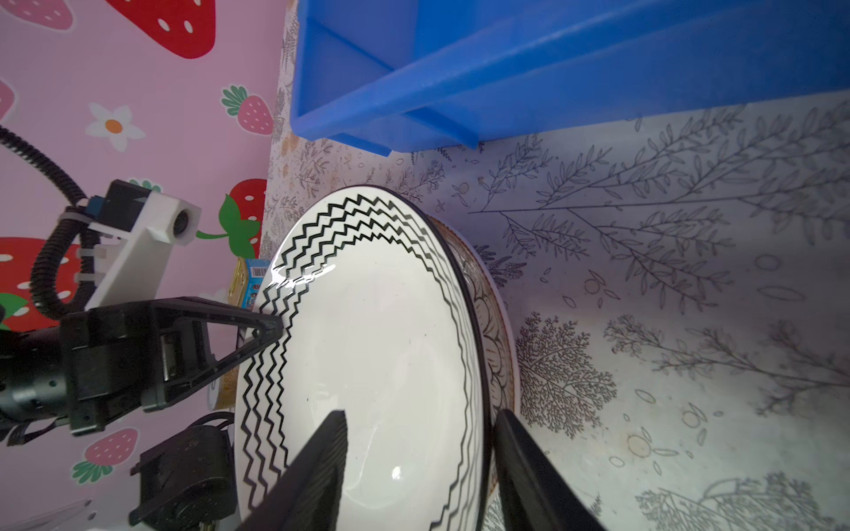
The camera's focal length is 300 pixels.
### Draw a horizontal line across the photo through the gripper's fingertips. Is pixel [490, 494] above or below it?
Pixel [490, 494] appears below the gripper's fingertips in the photo.

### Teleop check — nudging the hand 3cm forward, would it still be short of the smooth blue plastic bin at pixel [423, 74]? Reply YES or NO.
YES

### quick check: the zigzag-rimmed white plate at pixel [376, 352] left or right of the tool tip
I'd say left.

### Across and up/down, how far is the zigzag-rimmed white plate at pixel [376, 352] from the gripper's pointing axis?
The gripper should go 3cm left and 5cm down.

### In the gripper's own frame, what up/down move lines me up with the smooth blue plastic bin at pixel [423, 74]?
Shift 10cm up.

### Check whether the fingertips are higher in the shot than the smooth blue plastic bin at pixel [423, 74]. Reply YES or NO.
NO.

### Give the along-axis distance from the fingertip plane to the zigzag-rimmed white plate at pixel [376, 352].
About 9cm, forward only.

